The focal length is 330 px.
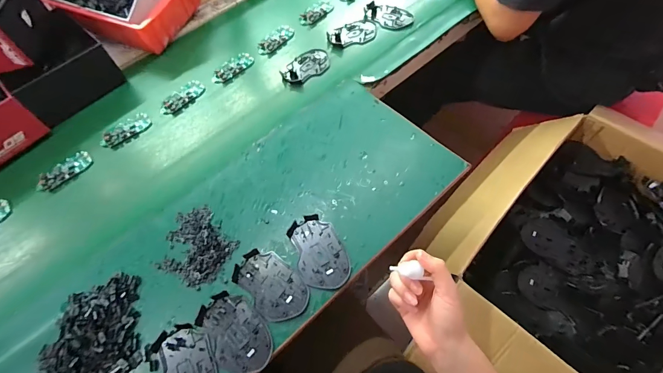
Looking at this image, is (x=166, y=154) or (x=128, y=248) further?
(x=166, y=154)

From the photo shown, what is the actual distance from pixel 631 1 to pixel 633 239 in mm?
501

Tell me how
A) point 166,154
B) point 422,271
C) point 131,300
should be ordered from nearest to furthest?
point 422,271, point 131,300, point 166,154

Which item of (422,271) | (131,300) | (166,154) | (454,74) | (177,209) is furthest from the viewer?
(454,74)

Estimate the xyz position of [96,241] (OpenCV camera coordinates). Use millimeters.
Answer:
(-386, 91, 549)

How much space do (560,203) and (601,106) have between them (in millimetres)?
294

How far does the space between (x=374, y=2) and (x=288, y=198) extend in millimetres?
554

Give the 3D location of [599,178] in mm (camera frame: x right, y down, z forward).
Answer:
(595, -17, 744)

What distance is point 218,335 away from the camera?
0.458 meters

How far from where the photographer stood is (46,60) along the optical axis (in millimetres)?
714

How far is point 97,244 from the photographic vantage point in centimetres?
54.8

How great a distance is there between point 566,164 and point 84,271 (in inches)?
39.19

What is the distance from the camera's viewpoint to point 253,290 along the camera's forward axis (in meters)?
0.486

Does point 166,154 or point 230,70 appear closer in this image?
point 166,154

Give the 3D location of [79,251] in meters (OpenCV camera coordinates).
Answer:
(-0.414, 0.108, 0.550)

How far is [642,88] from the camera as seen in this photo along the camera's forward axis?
2.597 ft

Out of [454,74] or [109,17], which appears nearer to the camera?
[109,17]

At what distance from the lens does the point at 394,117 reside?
63.5 centimetres

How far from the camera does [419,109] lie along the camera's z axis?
926mm

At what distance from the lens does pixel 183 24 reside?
80.7 centimetres

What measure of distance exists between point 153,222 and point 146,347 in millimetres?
192

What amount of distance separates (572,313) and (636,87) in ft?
1.880

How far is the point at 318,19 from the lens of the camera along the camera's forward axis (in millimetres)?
792
